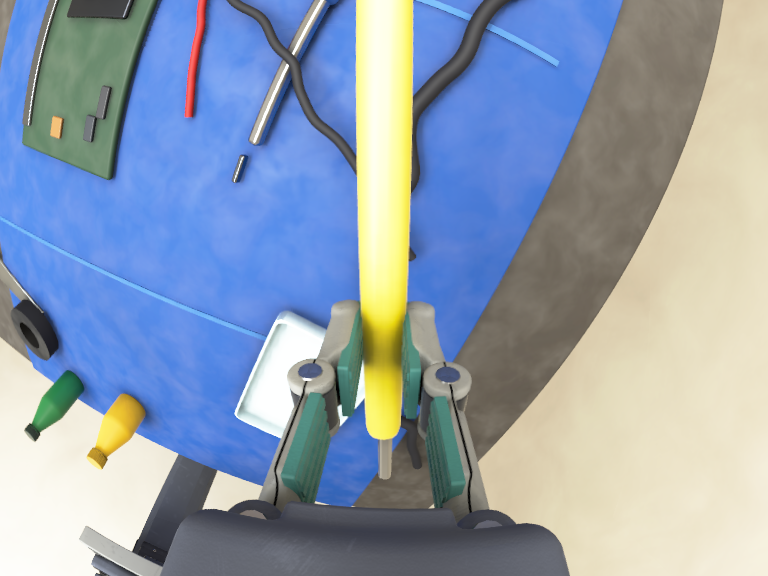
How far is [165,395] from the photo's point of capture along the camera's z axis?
405 mm

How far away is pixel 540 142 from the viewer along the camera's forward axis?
0.245 meters

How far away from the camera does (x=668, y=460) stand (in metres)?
0.594

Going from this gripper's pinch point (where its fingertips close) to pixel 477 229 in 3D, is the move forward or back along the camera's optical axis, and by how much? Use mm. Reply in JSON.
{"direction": "forward", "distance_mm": 149}

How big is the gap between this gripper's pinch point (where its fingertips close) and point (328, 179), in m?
0.180

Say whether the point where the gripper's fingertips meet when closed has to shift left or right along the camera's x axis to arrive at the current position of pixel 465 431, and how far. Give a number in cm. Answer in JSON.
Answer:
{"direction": "right", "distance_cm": 2.4}

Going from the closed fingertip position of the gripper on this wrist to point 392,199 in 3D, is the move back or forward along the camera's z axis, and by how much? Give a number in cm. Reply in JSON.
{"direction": "back", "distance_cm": 2.9}

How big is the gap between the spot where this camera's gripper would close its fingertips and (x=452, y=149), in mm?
188

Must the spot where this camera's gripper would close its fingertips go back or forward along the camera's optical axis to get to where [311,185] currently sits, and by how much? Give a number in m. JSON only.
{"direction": "forward", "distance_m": 0.136}

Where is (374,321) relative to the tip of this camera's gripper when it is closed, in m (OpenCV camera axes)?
(-0.003, -0.010, -0.007)

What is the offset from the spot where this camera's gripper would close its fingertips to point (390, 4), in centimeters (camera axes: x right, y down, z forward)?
(0.3, -10.7, -5.9)

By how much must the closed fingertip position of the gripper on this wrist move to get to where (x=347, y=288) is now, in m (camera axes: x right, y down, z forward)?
(-0.033, -0.022, 0.180)

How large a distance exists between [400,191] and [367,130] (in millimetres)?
22

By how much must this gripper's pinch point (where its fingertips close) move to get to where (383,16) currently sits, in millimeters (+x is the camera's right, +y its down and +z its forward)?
(1, -103, -57)

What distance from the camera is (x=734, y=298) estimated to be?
0.545 metres

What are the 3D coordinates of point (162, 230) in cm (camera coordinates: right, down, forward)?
(-22.5, -5.8, 29.0)

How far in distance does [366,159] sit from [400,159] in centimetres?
1.1

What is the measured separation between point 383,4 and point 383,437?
0.594 ft

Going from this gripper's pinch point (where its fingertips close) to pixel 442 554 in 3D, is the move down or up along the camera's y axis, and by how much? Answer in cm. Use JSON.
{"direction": "down", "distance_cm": 1.9}

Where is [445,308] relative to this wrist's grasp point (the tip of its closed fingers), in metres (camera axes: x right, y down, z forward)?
(0.060, -0.003, 0.187)
